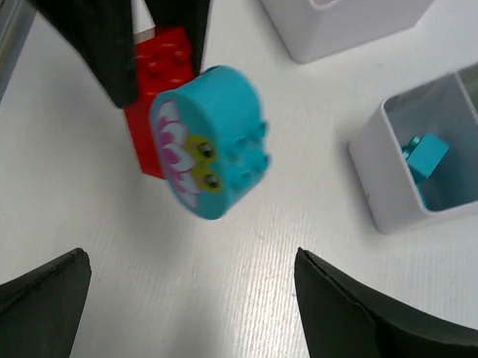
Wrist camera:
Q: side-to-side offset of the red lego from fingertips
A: Left by 13 millimetres
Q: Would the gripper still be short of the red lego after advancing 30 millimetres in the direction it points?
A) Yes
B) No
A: A
